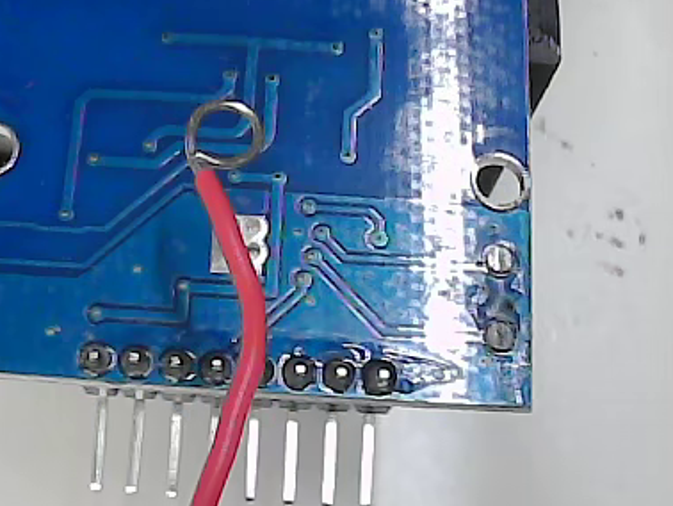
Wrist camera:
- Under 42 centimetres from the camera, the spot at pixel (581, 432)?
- Yes
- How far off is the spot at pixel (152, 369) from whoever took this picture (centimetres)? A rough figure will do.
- ~15 centimetres
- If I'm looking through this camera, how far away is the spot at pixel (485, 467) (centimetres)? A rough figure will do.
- ~23 centimetres
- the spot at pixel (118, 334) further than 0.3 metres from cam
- No
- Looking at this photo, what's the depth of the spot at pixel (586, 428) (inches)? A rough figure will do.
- ~9 inches
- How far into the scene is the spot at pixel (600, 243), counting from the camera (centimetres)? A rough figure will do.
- ~25 centimetres
